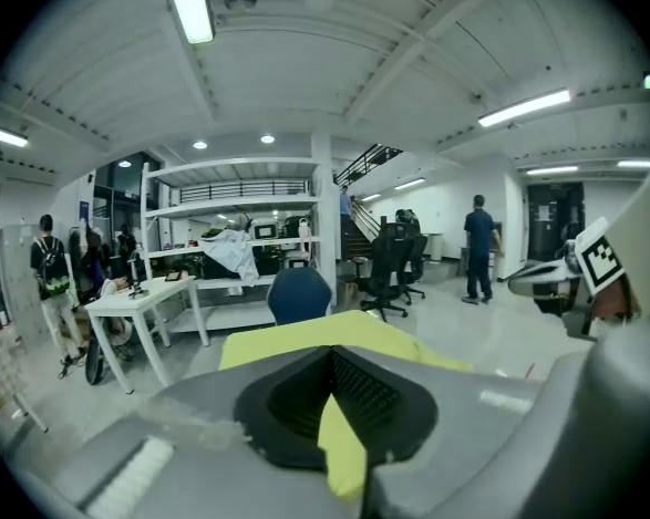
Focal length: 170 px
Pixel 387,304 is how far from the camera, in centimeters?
I'd say 195.9 centimeters.

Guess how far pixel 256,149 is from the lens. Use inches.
The camera is 227.5 inches from pixel 256,149.

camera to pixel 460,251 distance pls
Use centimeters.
Around 349.3 centimeters.

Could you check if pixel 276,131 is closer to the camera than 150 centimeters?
no

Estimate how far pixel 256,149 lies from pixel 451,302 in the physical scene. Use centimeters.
Straight line: 776.8 centimeters.

